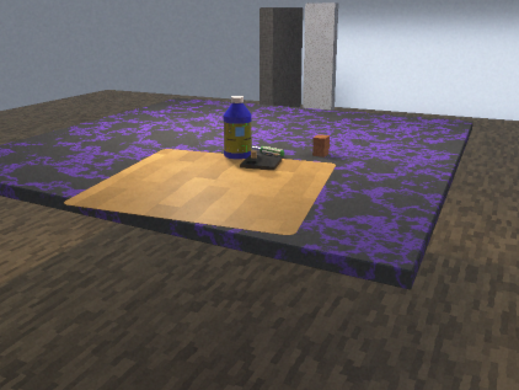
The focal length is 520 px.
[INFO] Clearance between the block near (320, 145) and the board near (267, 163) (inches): 3.5 inches
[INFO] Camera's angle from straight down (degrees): 70°
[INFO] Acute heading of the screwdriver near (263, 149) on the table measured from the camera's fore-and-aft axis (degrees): 52°
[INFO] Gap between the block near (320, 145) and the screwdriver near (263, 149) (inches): 2.7 inches
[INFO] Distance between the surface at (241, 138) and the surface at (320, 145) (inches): 7.6 inches
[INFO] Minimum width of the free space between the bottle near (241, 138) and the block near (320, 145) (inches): 5.9 inches
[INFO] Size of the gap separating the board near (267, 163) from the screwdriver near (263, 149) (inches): 0.9 inches
